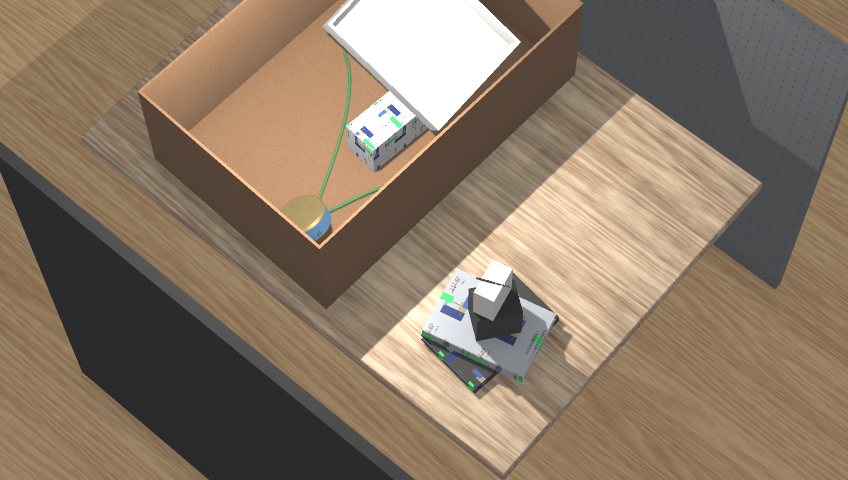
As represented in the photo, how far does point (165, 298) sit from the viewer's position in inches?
121.47

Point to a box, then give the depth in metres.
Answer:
(491,292), 3.020 metres

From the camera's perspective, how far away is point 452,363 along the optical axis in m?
3.15

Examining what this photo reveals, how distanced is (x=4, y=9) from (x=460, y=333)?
1.69m

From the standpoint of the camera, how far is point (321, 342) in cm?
401.6

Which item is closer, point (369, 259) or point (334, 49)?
point (369, 259)

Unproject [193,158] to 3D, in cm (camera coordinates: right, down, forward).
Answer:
(-36.4, -12.9, 317.0)

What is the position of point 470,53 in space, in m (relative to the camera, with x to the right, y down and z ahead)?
(0.076, -0.306, 3.294)

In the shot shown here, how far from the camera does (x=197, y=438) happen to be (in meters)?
3.68

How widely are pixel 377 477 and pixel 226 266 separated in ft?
3.93

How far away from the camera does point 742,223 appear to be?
12.974 ft

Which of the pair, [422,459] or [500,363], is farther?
[422,459]

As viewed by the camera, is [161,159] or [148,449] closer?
[161,159]

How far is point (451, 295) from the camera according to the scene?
10.433ft

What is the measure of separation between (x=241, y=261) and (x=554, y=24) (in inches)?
25.50

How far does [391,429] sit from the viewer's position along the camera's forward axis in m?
3.93

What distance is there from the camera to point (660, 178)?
3.32 metres

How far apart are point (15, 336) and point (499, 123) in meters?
1.26
